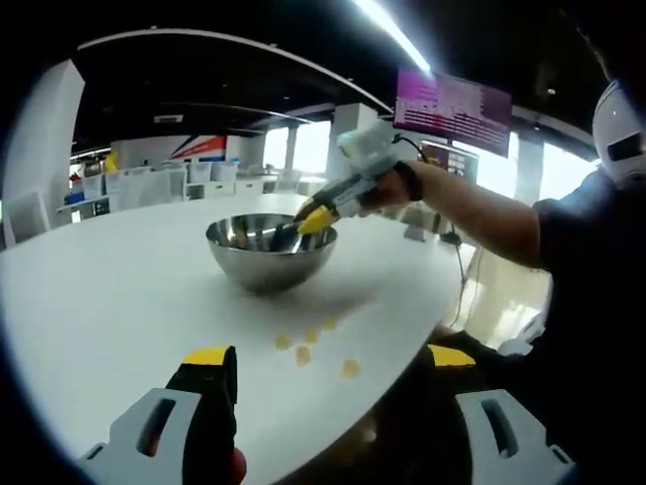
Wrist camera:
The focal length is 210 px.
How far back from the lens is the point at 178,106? 360.9cm
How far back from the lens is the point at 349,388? 16.5cm
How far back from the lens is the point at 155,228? 49.7cm
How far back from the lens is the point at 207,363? 7.9cm
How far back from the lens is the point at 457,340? 34.7cm
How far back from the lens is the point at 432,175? 29.3cm
